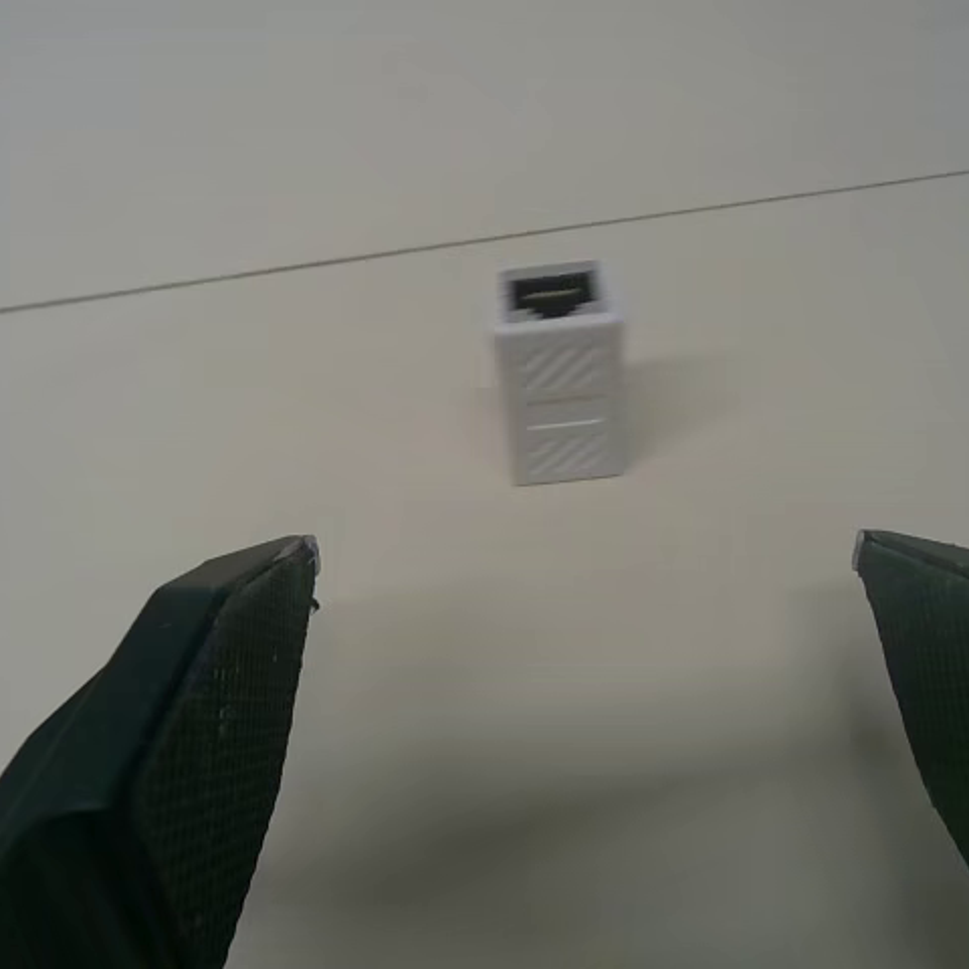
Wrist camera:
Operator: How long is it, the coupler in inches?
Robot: 1.5 inches.
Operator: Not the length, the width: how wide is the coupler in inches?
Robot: 0.8 inches.
